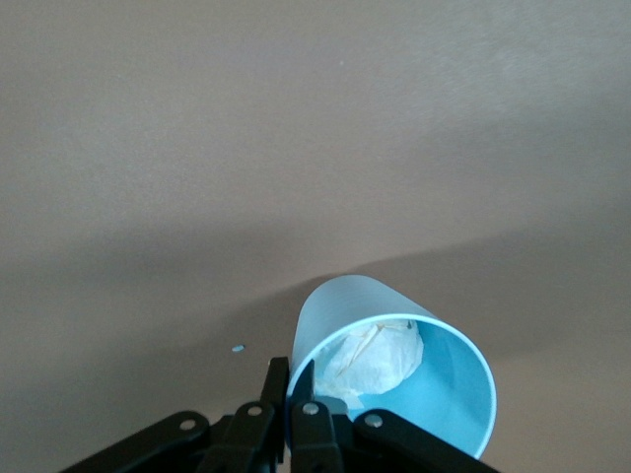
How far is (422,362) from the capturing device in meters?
0.189

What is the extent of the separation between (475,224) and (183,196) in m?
0.171

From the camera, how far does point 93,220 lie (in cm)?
22.7

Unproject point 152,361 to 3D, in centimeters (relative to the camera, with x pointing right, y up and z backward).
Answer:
(-10.7, -8.0, -24.5)

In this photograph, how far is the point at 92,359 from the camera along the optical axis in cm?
24.6

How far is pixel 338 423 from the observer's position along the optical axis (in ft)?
0.383

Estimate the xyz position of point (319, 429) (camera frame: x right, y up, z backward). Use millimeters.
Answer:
(1, -53, -105)

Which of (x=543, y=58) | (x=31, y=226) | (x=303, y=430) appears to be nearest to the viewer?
(x=303, y=430)

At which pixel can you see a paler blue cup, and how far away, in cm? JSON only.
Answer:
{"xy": [444, 392], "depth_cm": 17.1}

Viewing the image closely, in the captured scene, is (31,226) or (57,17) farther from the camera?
(31,226)

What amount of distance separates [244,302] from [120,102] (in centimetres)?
13.5

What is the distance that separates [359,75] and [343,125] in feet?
0.092

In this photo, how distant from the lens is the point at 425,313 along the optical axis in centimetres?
14.4

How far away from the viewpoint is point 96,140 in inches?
8.58

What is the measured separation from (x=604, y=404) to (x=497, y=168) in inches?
6.65

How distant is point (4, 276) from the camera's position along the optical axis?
0.236 meters

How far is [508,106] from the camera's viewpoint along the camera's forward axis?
0.209 metres
